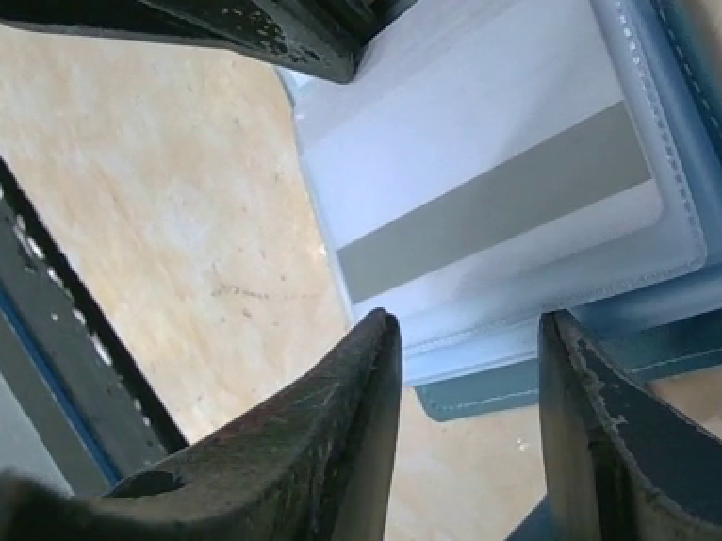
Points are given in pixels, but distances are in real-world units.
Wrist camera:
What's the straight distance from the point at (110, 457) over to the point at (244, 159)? 8.5 in
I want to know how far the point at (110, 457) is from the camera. 15.6 in
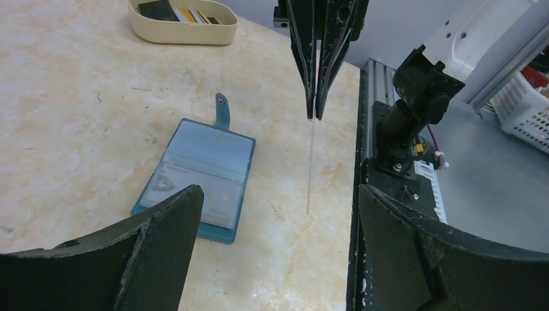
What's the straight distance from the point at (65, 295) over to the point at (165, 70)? 17.2 in
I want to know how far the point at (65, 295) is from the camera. 2.2 in
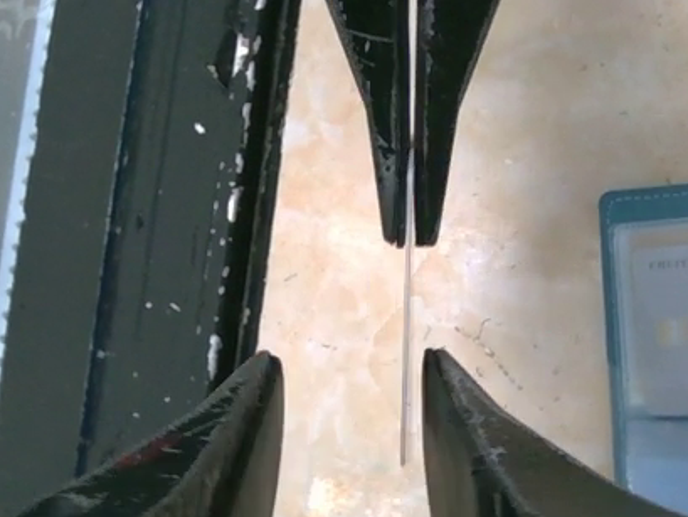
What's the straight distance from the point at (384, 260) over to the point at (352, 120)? 2.3 in
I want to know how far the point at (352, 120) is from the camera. 11.6 in
